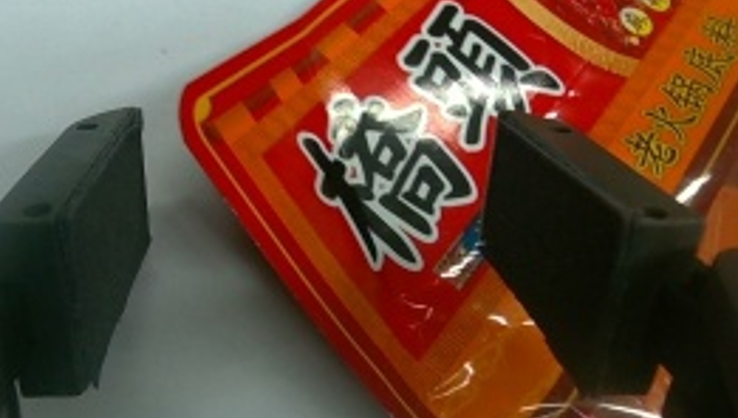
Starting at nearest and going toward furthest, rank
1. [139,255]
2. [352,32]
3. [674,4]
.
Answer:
[139,255] → [352,32] → [674,4]

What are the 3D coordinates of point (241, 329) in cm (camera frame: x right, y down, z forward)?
(-2.3, 2.1, 10.8)

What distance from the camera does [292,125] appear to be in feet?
0.368

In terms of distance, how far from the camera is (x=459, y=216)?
0.123 metres

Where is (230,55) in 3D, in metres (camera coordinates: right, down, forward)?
(-0.029, -0.032, 0.124)

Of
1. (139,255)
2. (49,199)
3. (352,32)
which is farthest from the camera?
(352,32)

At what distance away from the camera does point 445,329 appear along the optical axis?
113mm

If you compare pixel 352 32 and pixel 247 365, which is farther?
pixel 352 32

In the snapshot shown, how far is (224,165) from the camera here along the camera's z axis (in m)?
0.094

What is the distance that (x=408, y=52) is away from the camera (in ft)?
0.439

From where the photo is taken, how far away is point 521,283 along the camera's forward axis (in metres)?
0.100

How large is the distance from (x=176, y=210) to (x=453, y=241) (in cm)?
5.3

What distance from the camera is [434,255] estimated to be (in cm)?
11.8

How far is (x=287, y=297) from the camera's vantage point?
0.114m

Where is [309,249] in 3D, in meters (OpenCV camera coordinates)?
(-0.010, 0.007, 0.103)

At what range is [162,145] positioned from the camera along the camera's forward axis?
113 mm

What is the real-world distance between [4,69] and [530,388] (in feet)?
0.366

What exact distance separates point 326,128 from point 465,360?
1.93 inches

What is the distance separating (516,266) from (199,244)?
55 millimetres

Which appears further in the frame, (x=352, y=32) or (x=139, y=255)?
(x=352, y=32)

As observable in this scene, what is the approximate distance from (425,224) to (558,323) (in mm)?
35

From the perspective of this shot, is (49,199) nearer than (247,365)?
Yes

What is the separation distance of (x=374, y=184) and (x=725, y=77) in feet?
0.308
